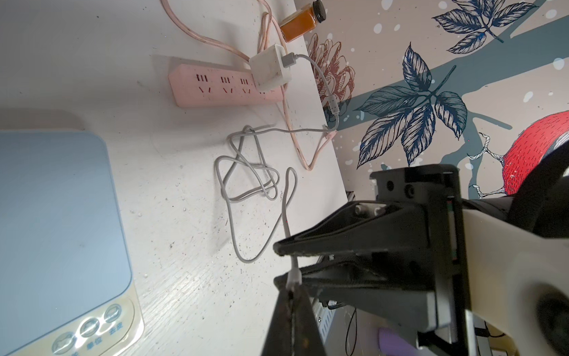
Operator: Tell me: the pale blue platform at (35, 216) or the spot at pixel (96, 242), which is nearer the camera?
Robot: The pale blue platform at (35, 216).
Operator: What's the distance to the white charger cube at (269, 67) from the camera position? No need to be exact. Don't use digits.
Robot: Thirty-six centimetres.
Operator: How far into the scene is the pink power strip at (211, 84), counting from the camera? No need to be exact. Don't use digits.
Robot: Thirty centimetres.
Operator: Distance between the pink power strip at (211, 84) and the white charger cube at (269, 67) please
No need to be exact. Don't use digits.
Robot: Eleven centimetres.
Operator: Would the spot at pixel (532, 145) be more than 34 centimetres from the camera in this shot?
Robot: Yes.
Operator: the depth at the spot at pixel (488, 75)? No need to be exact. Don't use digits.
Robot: Fifty-six centimetres.
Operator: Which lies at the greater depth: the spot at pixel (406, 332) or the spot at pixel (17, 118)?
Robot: The spot at pixel (17, 118).
